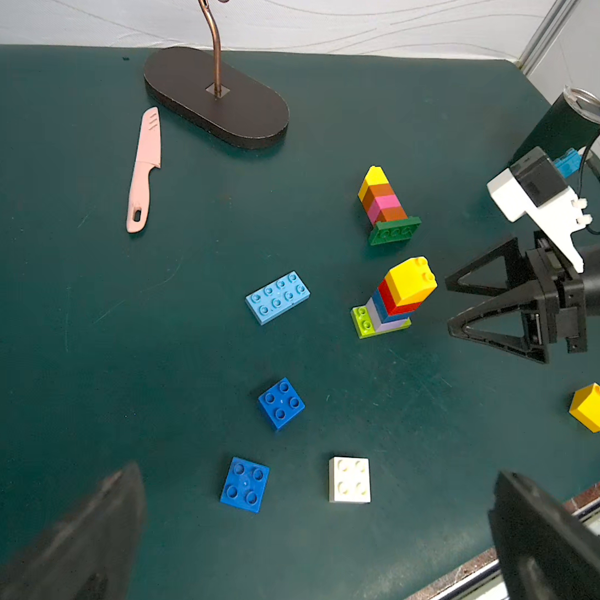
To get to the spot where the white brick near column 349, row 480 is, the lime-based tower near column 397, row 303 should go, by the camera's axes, 4.8cm to the left, 14.0cm down and 3.3cm back.
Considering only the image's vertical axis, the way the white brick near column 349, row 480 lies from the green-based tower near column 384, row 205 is down.
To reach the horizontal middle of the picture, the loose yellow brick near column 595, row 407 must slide left.
